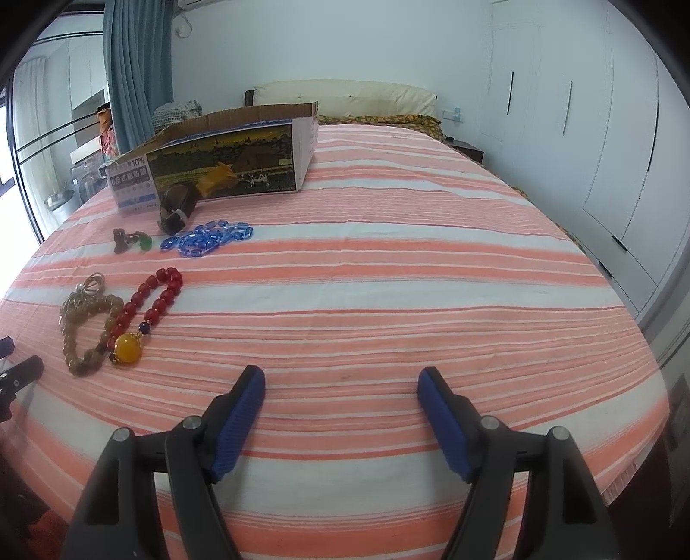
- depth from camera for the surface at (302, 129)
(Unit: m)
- 0.238 meters
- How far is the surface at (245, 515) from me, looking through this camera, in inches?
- 2.8 inches
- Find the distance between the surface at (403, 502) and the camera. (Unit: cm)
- 7.8 centimeters
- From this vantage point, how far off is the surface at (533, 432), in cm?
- 9.3 centimeters
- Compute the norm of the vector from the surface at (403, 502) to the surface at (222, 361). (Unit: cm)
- 10.8 centimeters
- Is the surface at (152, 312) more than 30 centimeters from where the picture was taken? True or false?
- False
